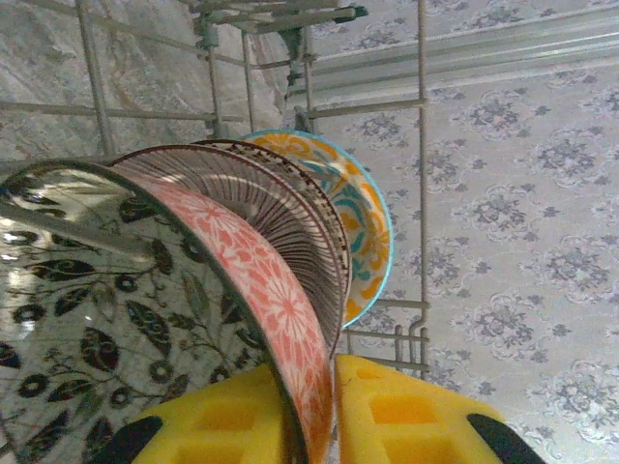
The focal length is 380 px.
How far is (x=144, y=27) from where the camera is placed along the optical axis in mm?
234

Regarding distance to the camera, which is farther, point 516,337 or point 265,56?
point 265,56

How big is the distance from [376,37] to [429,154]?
6.01 inches

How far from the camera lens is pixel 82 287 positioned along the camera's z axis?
0.128 meters

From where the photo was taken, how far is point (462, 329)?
0.372 metres

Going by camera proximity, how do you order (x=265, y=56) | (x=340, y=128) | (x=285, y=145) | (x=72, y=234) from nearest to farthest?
(x=72, y=234), (x=285, y=145), (x=265, y=56), (x=340, y=128)

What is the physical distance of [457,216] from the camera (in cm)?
40.5

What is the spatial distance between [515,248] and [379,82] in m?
0.255

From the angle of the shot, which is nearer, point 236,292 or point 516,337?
point 236,292

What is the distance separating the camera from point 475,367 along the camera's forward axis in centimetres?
35.8

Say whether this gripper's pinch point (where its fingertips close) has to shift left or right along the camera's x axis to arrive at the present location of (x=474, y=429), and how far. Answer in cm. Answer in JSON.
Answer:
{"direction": "right", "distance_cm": 2.5}

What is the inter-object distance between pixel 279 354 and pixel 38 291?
0.100m

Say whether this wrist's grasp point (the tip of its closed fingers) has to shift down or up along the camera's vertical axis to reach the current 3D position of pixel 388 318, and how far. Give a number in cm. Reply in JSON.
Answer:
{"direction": "down", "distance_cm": 5.6}

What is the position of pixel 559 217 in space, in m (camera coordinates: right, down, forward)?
(0.246, -0.014, 0.371)

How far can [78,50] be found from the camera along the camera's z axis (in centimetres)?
19.1

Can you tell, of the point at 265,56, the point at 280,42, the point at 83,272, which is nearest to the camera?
the point at 83,272

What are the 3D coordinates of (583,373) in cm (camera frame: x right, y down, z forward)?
(24.0, 12.4, 32.9)

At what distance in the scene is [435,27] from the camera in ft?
1.382

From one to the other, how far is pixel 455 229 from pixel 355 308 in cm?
23.7

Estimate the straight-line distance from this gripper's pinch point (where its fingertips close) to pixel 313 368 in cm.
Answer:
2.0

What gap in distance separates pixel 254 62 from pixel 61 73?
8.44 inches

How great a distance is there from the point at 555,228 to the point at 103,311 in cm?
39.5

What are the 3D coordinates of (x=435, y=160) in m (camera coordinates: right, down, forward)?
(0.143, -0.082, 0.431)

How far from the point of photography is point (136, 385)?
0.133 metres

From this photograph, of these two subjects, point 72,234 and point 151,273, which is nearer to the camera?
point 72,234

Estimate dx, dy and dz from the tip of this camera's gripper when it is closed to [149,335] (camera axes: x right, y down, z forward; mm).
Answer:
(-58, 1, 39)

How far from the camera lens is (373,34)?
439 mm
